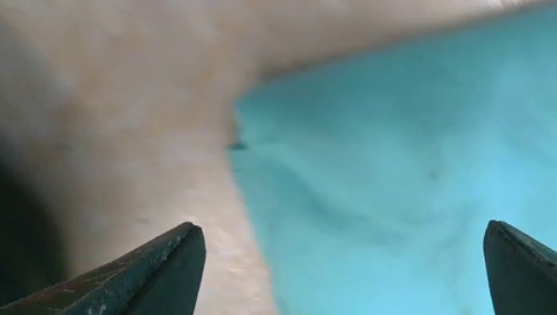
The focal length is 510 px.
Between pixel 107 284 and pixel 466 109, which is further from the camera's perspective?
pixel 466 109

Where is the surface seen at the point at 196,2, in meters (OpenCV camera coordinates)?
(-0.028, -0.055, 0.187)

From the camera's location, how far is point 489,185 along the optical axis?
175mm

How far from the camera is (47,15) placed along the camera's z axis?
19.7 cm

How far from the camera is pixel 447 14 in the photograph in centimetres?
17.4

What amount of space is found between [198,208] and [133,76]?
0.192 ft

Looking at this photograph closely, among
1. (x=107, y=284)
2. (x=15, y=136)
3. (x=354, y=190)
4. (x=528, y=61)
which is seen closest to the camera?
(x=107, y=284)

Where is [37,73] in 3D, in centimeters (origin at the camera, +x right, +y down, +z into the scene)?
(-8.9, -3.1, 20.6)

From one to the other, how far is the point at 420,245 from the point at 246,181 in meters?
0.07

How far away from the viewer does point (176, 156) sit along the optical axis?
0.21m

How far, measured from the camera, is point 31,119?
21.4cm

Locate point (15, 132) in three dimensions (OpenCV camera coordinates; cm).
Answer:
(-10.2, -1.0, 21.8)

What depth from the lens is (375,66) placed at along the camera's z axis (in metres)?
0.17

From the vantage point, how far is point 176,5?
0.617ft

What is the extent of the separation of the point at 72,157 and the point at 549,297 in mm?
186

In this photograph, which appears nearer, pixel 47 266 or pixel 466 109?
pixel 466 109

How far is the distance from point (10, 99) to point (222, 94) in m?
0.08

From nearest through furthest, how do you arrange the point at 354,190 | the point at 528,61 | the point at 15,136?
the point at 528,61 → the point at 354,190 → the point at 15,136

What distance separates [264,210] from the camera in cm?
19.5

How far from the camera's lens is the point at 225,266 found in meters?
0.23

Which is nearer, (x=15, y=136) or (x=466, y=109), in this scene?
(x=466, y=109)

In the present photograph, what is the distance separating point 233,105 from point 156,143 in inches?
1.40

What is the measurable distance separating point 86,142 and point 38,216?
1.65 inches
